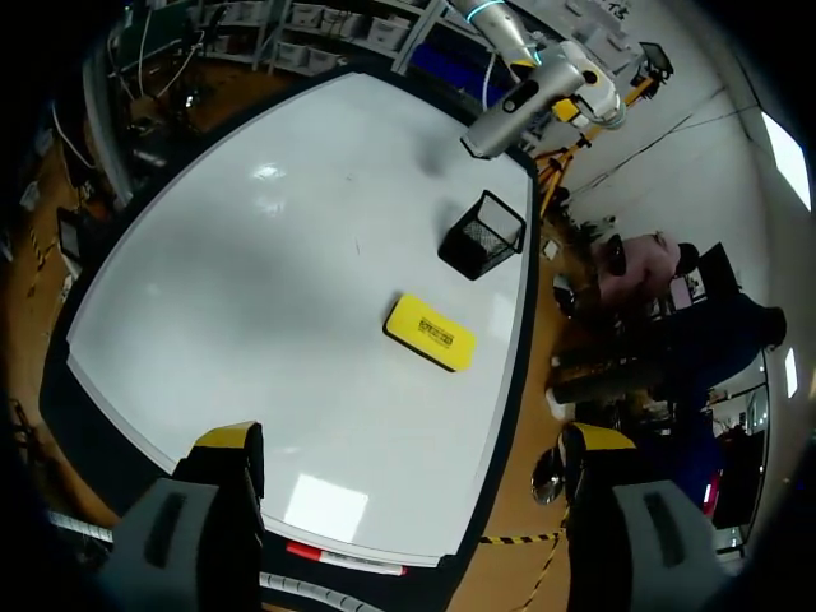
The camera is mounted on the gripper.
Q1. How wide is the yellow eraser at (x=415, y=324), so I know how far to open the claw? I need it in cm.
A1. Approx. 5.4cm

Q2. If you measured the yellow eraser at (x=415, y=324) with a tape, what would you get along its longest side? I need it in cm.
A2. Approx. 11.0cm

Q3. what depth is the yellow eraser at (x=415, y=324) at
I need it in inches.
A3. Approx. 11.9in

